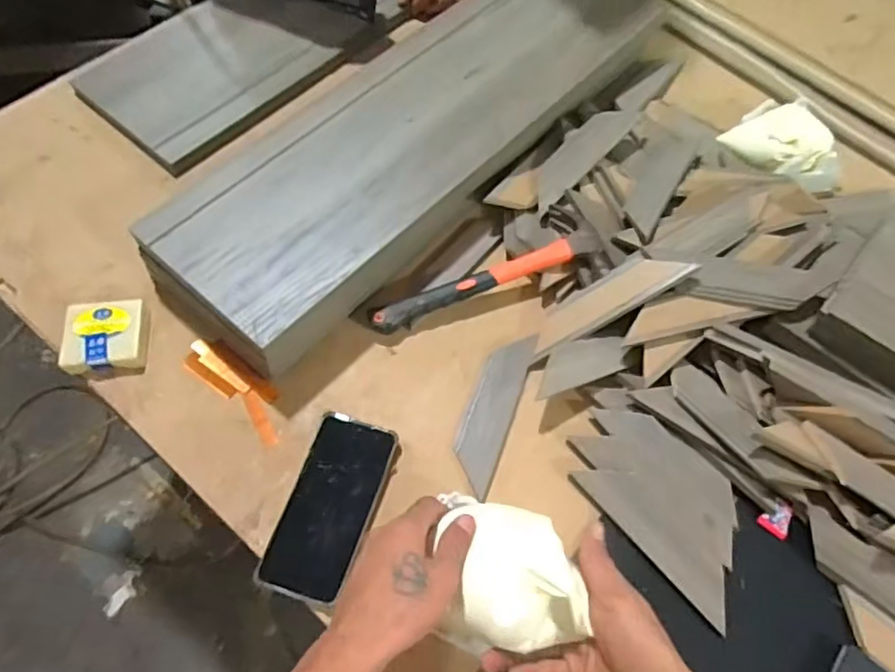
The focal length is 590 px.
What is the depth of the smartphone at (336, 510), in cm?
54.4
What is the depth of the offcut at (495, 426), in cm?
59.8
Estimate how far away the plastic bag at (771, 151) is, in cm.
73.4
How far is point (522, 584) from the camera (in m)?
0.404
